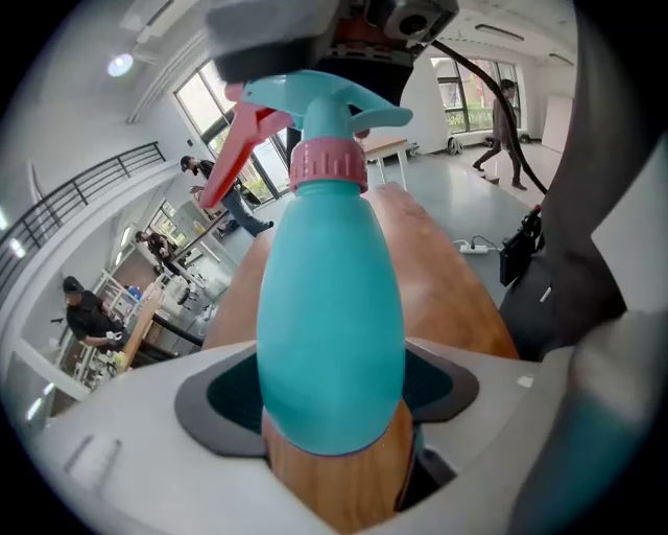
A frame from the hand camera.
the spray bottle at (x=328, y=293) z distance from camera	0.068 m.
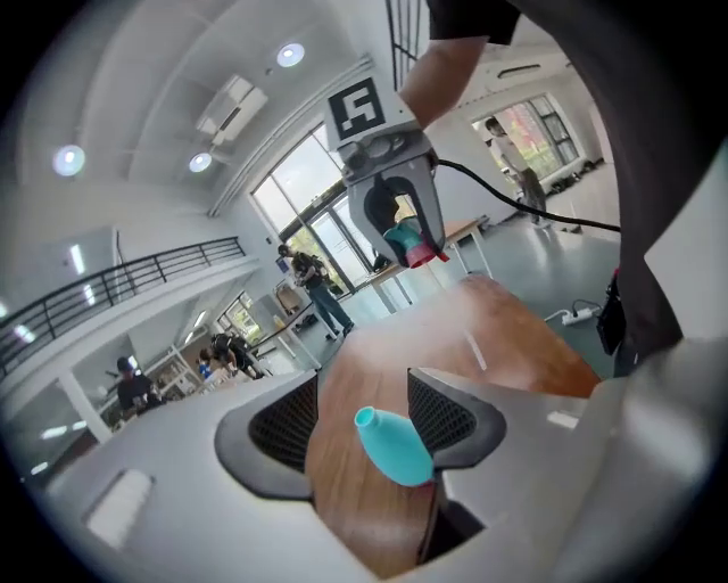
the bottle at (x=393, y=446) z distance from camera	0.137 m.
